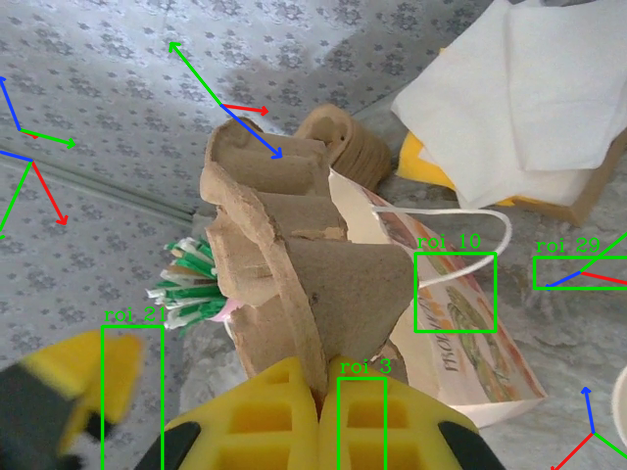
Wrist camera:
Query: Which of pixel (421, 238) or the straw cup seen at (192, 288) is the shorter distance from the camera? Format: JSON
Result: {"answer": "pixel (421, 238)"}
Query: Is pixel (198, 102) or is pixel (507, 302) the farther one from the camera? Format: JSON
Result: {"answer": "pixel (198, 102)"}
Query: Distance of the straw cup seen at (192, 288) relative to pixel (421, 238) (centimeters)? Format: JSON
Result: {"answer_cm": 35.5}
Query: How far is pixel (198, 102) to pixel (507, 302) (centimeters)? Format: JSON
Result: {"answer_cm": 59.1}
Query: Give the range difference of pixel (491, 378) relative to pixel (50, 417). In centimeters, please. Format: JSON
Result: {"answer_cm": 10.1}
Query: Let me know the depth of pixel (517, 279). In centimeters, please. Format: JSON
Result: {"answer_cm": 45.5}
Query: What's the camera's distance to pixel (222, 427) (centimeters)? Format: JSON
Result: {"answer_cm": 6.2}
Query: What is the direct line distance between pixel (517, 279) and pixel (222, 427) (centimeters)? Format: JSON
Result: {"answer_cm": 47.0}
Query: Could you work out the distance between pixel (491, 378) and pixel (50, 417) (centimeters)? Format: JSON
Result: {"answer_cm": 28.7}
